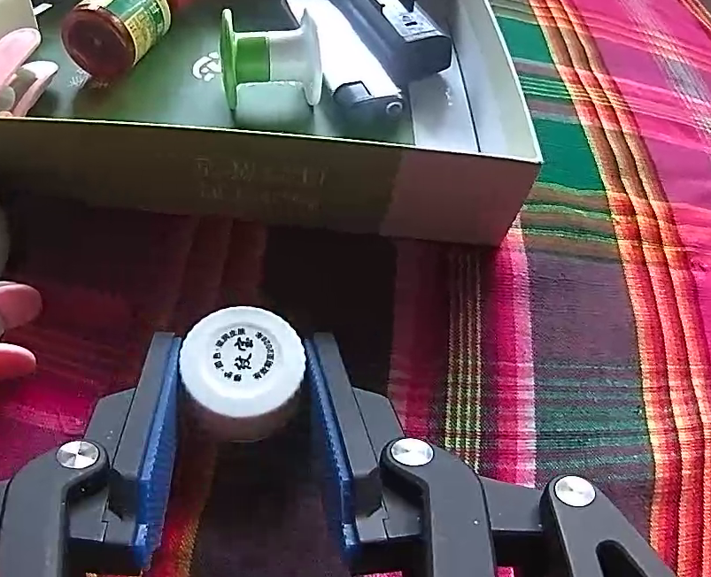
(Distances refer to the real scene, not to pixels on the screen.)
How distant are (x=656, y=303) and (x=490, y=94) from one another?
86 mm

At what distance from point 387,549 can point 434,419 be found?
0.057m

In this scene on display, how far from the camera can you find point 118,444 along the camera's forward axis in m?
0.081

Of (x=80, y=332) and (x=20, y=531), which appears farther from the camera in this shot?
(x=80, y=332)

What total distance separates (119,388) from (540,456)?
0.341ft

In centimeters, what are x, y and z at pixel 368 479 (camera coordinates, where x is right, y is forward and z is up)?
(0.3, 8.1, -2.9)

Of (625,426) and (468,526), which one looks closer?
(468,526)

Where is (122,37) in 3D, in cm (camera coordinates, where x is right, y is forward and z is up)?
(-7.6, 15.7, 8.4)

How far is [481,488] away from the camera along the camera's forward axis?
0.258 feet

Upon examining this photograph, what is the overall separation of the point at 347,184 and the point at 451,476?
0.079 m

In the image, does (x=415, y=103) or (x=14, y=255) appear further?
(x=415, y=103)

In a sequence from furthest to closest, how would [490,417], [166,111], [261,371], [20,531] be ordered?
[166,111] > [490,417] > [261,371] > [20,531]

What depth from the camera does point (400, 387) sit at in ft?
0.433

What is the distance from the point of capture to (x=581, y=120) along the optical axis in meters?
0.196

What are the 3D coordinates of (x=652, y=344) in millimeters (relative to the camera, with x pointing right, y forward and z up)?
(90, 146, -19)

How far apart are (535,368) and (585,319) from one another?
0.024m

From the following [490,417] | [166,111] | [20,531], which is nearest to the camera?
[20,531]

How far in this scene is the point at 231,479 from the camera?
0.375 feet

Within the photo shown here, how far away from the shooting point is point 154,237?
0.144m

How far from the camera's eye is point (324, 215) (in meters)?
0.145

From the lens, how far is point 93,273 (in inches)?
5.34

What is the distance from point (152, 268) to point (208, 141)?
40mm

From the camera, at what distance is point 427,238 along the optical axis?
0.154 metres
